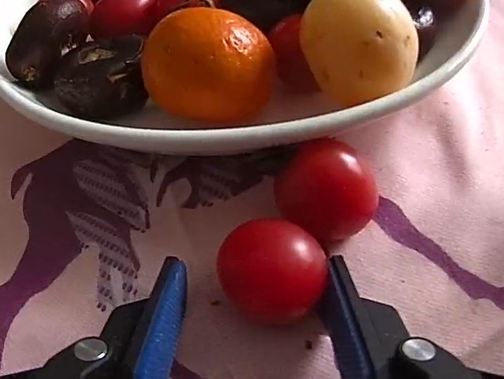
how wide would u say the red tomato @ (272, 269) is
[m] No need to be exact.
About 0.03m.

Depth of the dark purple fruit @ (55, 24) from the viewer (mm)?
Roughly 151mm.

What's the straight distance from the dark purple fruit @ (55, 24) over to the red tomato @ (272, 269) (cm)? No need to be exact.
Roughly 12cm in a straight line.

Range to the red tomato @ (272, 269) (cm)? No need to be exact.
That's 11cm.

